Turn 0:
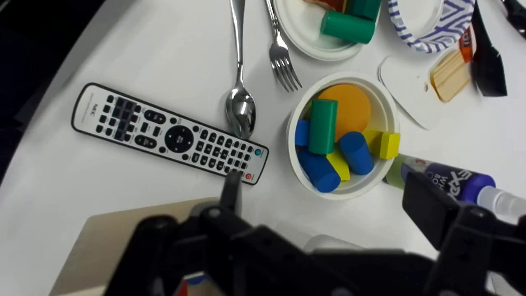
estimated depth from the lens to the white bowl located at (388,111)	37.6 cm
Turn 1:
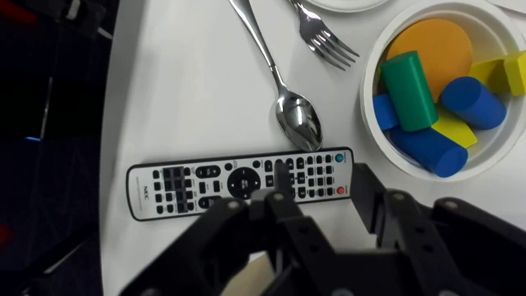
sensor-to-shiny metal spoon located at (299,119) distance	27.0 cm
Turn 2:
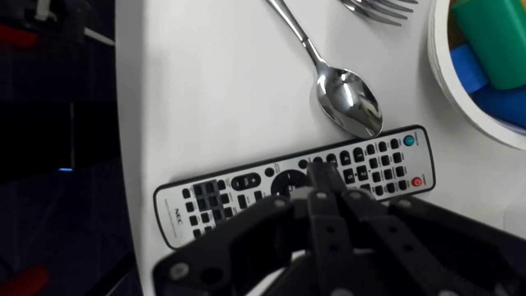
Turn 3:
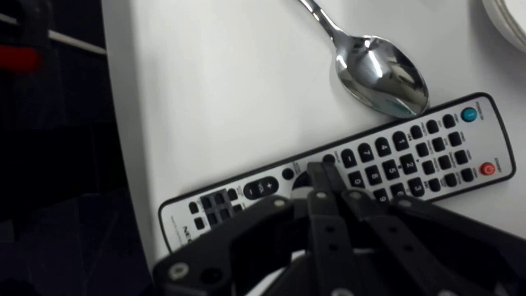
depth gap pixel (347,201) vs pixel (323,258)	4.0 cm
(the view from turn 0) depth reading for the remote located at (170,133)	32.5 cm
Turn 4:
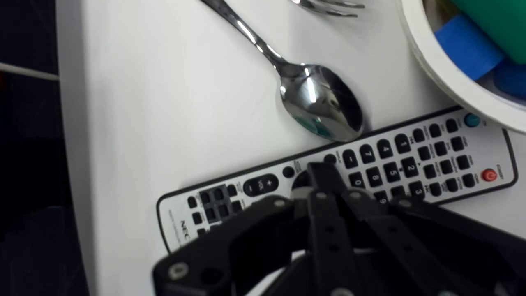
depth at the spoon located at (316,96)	17.8 cm
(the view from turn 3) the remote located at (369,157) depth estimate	17.3 cm
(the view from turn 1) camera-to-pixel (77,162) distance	109.3 cm
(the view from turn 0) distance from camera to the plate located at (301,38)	36.7 cm
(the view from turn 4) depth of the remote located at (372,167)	18.1 cm
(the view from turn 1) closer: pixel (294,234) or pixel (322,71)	pixel (294,234)
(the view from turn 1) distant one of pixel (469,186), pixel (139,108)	pixel (469,186)
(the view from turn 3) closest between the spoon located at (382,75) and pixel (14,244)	the spoon located at (382,75)
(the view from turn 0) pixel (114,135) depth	30.6 cm
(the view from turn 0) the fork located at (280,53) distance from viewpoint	36.7 cm
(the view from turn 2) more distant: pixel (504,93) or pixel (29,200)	pixel (29,200)
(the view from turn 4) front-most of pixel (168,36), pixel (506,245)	pixel (506,245)
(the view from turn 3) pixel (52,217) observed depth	126.2 cm
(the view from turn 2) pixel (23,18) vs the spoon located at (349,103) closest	pixel (23,18)
